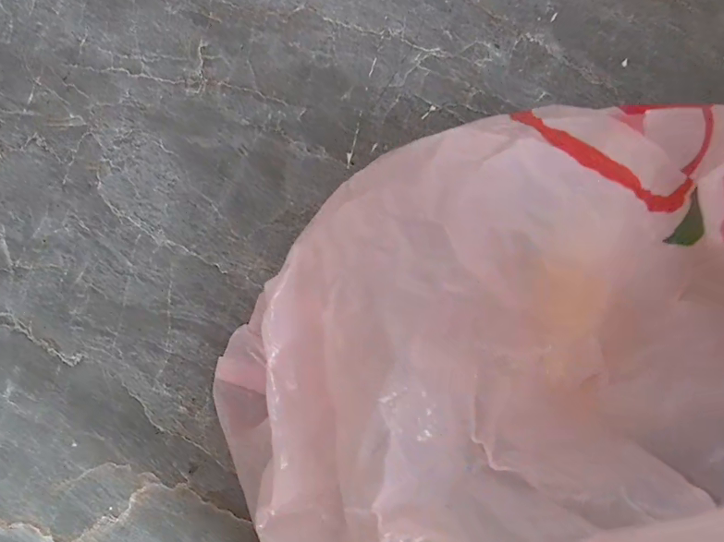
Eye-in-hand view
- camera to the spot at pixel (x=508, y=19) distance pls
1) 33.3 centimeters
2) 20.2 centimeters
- 1) 33.3 centimeters
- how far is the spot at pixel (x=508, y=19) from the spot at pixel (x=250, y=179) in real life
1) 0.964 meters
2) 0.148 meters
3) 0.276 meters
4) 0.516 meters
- 2) 0.148 meters
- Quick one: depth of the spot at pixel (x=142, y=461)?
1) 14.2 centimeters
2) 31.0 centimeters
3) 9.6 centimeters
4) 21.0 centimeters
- 4) 21.0 centimeters
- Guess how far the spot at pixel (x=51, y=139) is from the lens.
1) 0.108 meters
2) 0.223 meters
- 2) 0.223 meters
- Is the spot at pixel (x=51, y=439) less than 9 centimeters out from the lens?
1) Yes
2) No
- 2) No
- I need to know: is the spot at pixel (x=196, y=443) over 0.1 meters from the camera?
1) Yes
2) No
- 1) Yes
